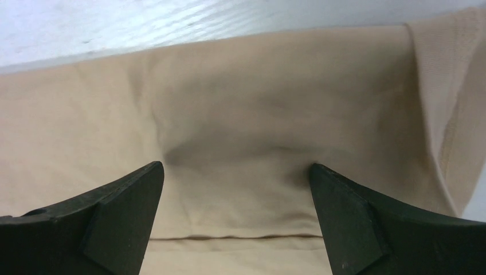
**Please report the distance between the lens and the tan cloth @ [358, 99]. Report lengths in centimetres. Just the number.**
12.8

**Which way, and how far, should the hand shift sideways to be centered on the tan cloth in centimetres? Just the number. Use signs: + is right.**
+6.4

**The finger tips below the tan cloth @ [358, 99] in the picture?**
yes

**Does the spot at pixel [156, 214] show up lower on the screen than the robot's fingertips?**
yes

